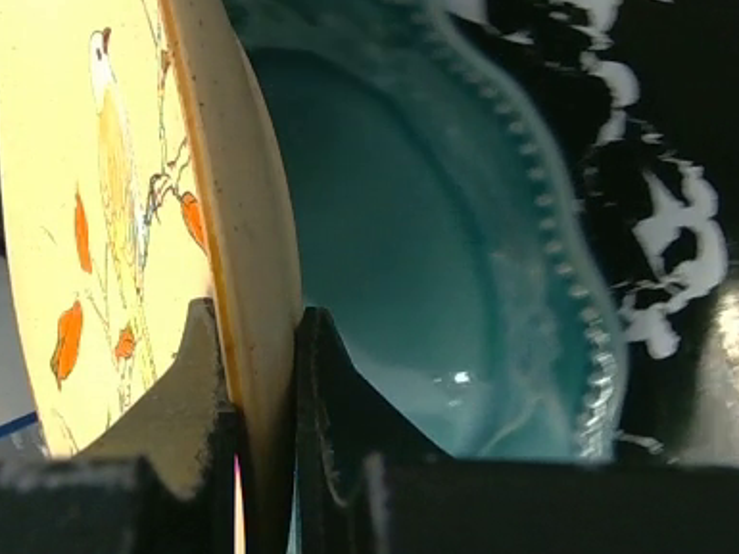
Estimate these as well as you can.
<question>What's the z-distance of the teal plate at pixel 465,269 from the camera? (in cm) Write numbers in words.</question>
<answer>Nineteen centimetres</answer>
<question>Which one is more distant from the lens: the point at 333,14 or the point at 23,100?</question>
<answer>The point at 23,100</answer>
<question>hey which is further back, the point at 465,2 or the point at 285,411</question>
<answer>The point at 465,2</answer>
